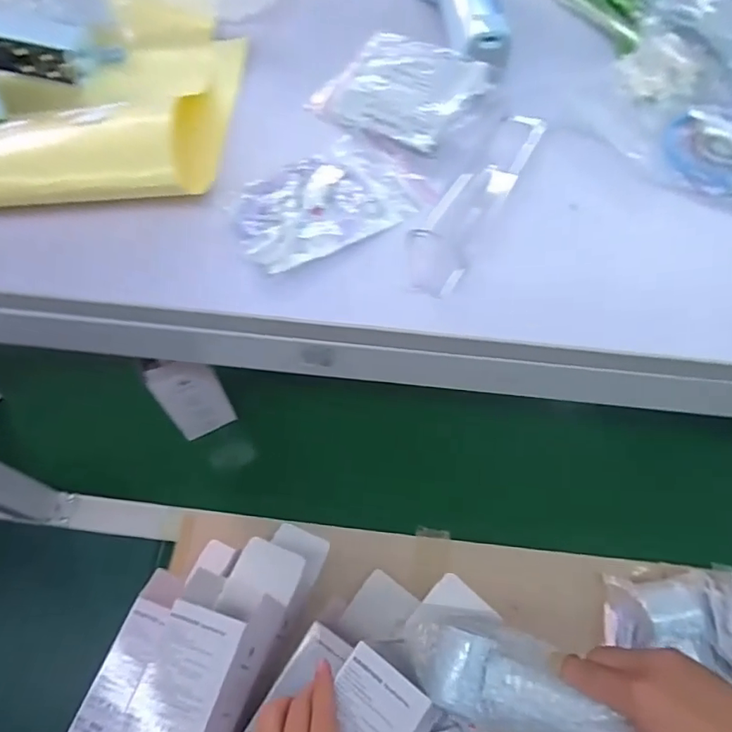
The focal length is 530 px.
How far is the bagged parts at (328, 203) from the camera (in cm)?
28.5
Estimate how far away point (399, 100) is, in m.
0.300
